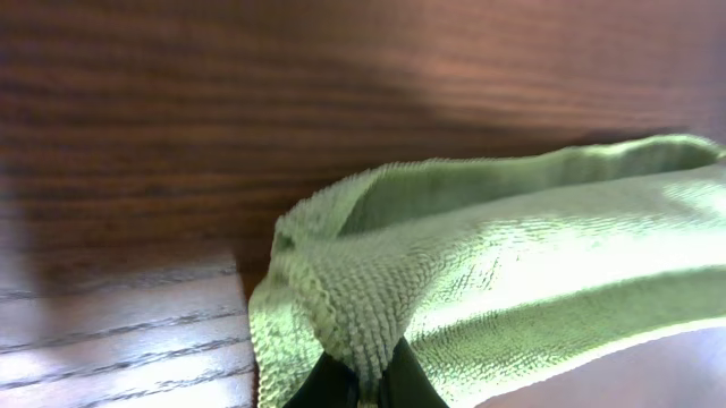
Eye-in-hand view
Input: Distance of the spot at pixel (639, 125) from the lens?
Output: 211 mm
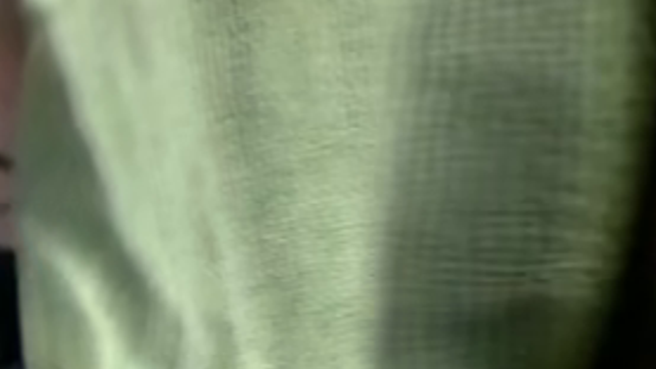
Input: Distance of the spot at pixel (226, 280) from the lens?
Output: 158 mm
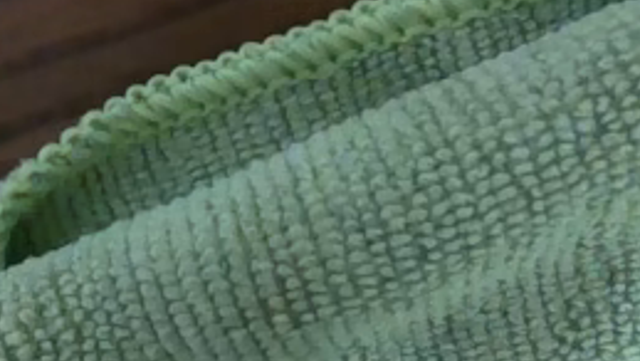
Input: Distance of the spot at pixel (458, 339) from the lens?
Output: 80 mm
